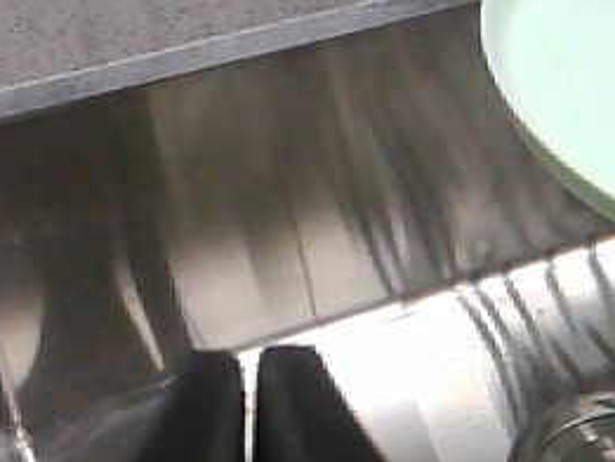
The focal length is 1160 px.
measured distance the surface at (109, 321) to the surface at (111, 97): 13.2 cm
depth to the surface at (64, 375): 61.1 cm
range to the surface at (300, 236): 63.5 cm
